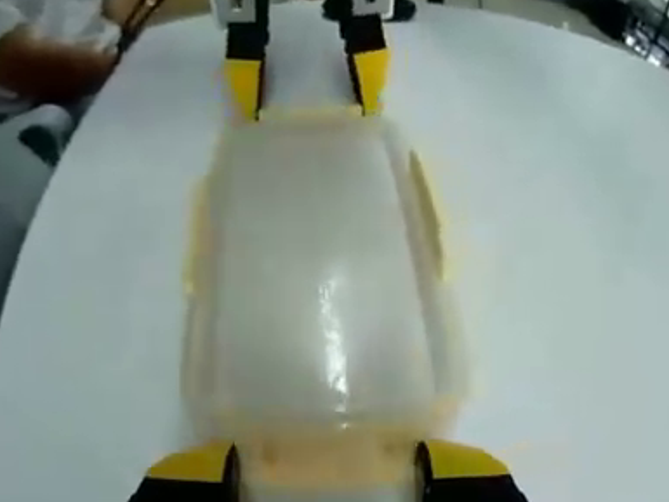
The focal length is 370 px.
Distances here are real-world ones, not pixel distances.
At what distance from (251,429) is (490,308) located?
0.114m

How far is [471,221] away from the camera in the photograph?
18.3 cm

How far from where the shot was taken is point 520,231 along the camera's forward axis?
18.1 centimetres

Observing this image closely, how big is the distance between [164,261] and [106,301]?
3.6cm

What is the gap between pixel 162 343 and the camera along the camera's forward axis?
14.5 cm

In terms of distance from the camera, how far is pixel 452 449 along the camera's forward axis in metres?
0.093

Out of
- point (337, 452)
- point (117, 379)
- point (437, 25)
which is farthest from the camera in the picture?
point (437, 25)

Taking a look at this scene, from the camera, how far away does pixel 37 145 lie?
0.459 m

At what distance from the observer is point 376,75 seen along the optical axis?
20.2 centimetres

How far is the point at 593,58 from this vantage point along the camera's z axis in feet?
1.178

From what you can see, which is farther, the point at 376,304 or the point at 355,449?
the point at 376,304

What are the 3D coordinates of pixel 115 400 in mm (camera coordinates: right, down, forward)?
(-94, 63, 129)

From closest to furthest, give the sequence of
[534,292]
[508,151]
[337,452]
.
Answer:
[337,452]
[534,292]
[508,151]

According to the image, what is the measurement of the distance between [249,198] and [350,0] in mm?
131

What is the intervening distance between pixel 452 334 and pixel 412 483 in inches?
2.50

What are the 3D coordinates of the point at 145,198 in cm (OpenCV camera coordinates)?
(-10.9, -3.1, 19.1)

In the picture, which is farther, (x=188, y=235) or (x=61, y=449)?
(x=188, y=235)

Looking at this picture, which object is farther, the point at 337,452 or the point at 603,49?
the point at 603,49

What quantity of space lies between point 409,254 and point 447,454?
9.1 centimetres

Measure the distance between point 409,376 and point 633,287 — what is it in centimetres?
15.2

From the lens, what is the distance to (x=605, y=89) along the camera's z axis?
303 millimetres

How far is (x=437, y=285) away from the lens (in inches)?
6.15

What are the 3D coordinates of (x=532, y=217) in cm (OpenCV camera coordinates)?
(11.2, -2.0, 18.7)
